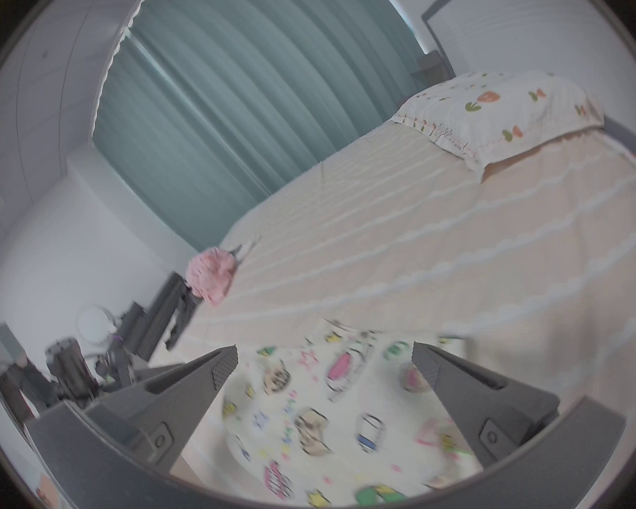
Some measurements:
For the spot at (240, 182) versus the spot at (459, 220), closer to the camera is the spot at (459, 220).
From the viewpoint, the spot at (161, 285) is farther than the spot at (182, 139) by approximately 0.827 metres.
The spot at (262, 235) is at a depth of 0.785 metres.
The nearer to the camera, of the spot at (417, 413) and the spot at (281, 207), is the spot at (417, 413).
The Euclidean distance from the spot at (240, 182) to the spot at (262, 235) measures 1.167 metres.
